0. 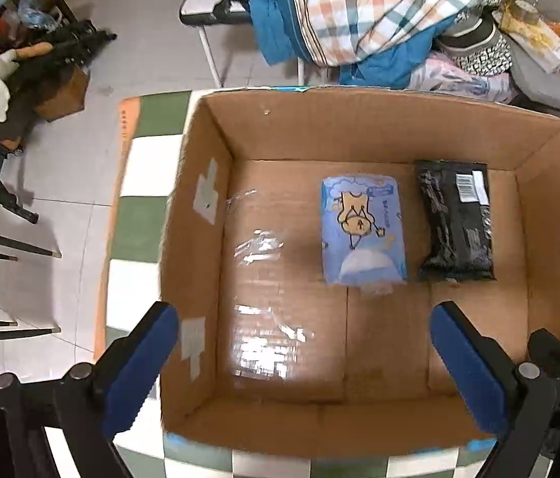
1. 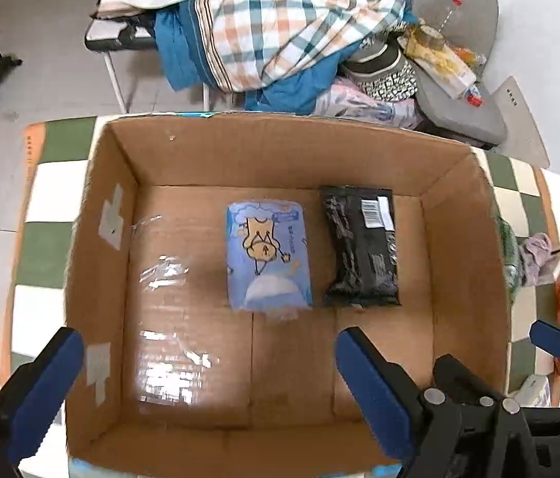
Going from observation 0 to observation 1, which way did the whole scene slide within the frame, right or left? Left.
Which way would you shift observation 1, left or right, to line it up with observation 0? Right.
